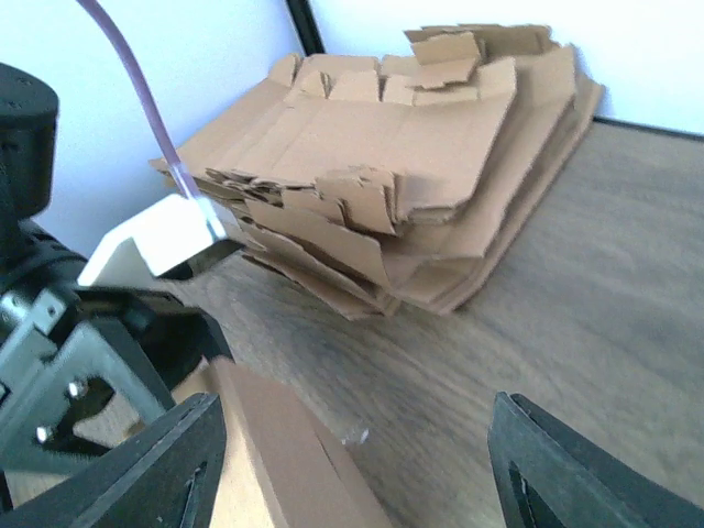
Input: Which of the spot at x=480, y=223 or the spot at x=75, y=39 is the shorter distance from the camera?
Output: spot at x=480, y=223
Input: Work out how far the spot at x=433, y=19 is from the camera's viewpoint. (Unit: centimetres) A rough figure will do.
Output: 59
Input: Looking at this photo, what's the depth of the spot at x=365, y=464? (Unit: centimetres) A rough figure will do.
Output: 33
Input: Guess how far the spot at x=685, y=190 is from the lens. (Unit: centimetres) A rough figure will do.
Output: 40
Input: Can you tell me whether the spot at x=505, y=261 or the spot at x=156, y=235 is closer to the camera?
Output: spot at x=156, y=235
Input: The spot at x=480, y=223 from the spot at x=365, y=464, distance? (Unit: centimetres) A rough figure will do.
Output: 24
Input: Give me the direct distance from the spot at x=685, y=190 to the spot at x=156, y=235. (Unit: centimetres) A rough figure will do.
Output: 46
